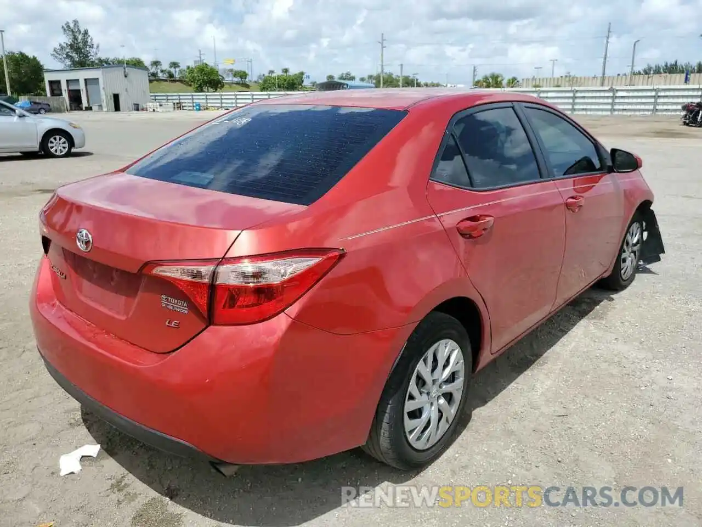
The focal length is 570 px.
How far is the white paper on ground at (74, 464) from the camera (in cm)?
269.5
